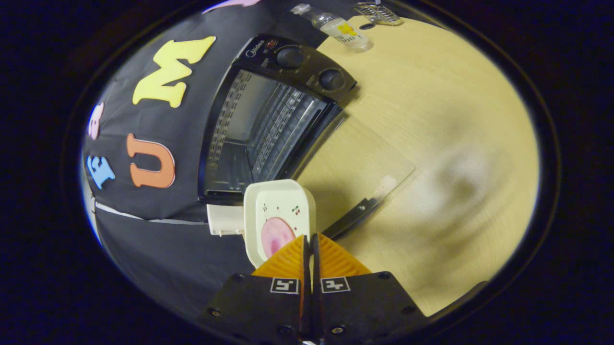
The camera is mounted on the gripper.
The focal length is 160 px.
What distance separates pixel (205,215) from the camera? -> 0.833m
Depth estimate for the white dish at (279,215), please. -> 0.182m
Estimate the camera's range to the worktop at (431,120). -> 0.138m
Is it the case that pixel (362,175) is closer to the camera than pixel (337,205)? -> yep
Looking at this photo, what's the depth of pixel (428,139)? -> 0.145m
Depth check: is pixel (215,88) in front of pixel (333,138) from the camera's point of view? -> nope
